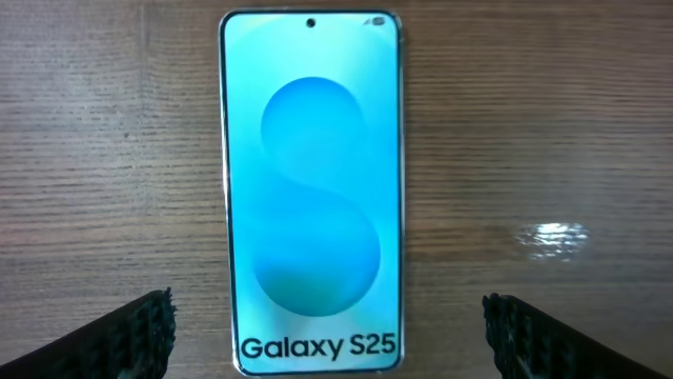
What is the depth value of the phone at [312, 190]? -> 0.135 m
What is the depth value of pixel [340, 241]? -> 0.138 m
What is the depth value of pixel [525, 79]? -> 0.147 m
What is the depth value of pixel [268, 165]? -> 0.134 m
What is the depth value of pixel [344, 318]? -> 0.140 m
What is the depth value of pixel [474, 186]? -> 0.148 m
